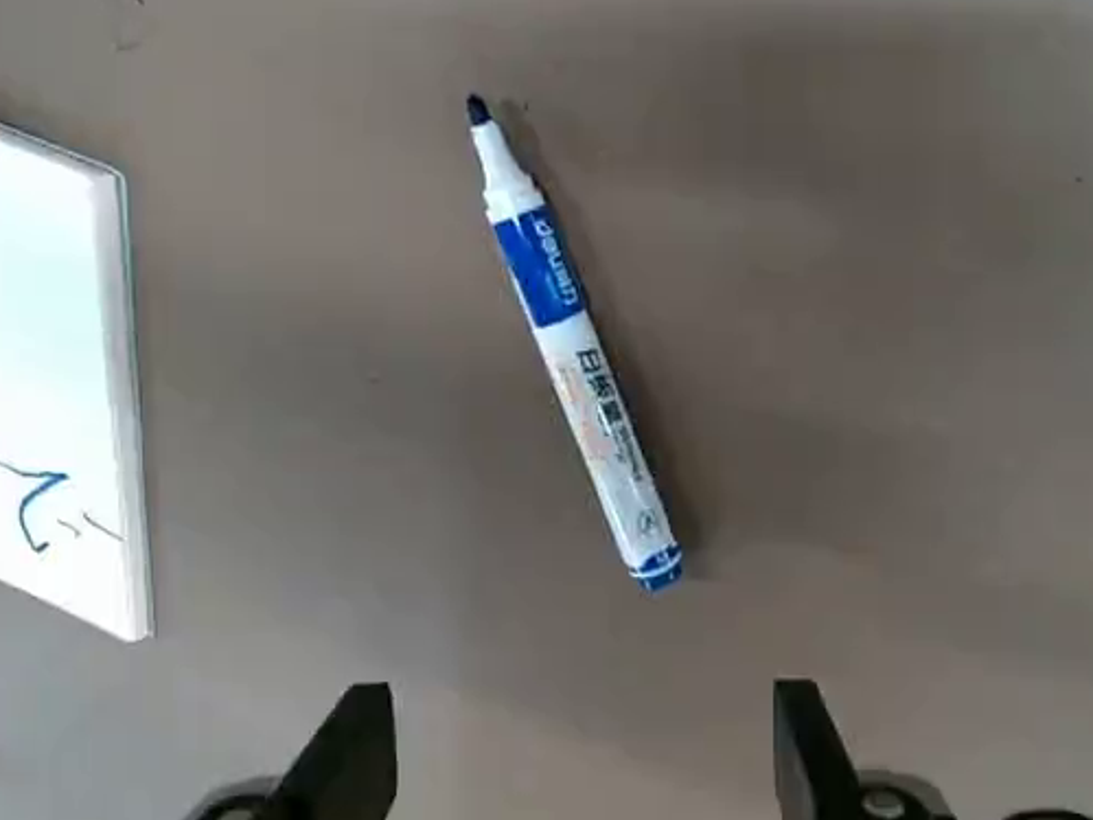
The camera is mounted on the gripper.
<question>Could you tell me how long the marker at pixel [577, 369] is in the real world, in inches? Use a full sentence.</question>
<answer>The object referred to as the marker at pixel [577, 369] is roughly 5.4 inches long.</answer>
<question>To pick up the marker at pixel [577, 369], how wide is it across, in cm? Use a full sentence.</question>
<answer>The marker at pixel [577, 369] measures 1.5 centimetres across.</answer>
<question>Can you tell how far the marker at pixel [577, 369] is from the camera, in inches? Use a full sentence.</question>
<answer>Looking through the camera, the marker at pixel [577, 369] is about 8.4 inches away.</answer>
